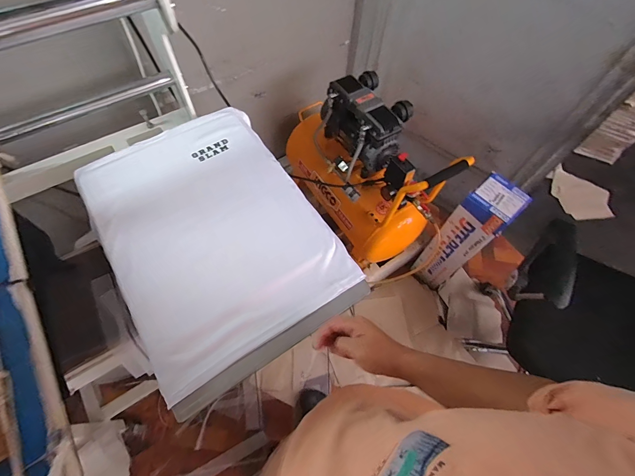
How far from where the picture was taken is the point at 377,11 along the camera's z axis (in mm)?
1171

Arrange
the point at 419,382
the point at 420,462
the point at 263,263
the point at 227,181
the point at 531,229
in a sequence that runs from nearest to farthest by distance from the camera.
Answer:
the point at 420,462, the point at 419,382, the point at 263,263, the point at 227,181, the point at 531,229

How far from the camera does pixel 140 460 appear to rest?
1212 millimetres

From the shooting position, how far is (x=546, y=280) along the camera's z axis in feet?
3.305

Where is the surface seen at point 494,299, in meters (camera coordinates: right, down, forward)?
(0.908, 0.316, 1.586)

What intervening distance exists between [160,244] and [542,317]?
107.9cm

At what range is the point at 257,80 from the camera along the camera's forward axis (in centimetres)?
116.5

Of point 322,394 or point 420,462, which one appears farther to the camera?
point 322,394

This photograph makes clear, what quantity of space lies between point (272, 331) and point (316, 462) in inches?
10.60

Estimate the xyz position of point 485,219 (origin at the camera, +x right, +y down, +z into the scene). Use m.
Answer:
(0.566, -0.061, 1.044)

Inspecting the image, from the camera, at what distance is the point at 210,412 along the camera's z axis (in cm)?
130.9

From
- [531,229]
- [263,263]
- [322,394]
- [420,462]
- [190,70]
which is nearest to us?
[420,462]

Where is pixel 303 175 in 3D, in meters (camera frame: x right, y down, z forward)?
(-0.061, -0.269, 1.327)

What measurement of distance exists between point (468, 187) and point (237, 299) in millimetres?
1330

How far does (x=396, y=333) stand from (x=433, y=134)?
3.022ft

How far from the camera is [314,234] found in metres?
0.659

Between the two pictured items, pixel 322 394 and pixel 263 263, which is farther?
pixel 322 394

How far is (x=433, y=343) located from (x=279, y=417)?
0.719 m

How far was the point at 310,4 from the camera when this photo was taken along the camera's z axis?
1.135 meters

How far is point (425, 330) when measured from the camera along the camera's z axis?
1.380 metres

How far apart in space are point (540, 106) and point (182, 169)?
3.870 ft

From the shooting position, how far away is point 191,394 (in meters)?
0.515
